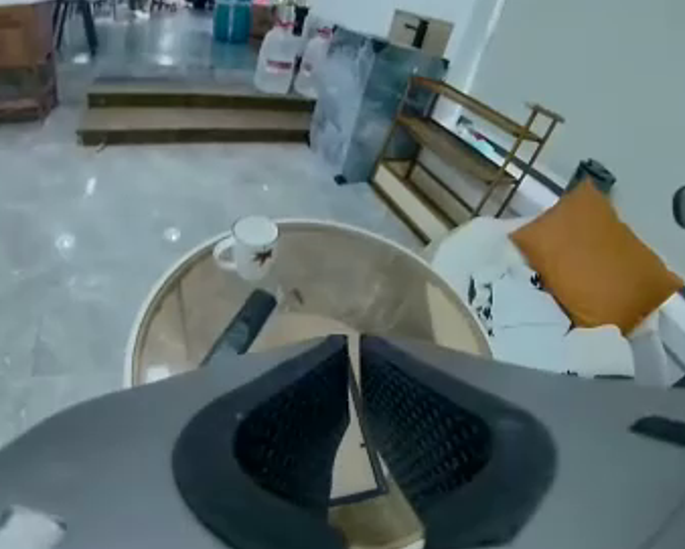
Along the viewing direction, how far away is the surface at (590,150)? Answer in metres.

around 1.09 meters

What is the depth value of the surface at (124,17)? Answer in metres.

around 2.56 meters

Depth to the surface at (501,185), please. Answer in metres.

around 1.28 meters

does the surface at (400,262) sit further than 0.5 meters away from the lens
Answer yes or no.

yes

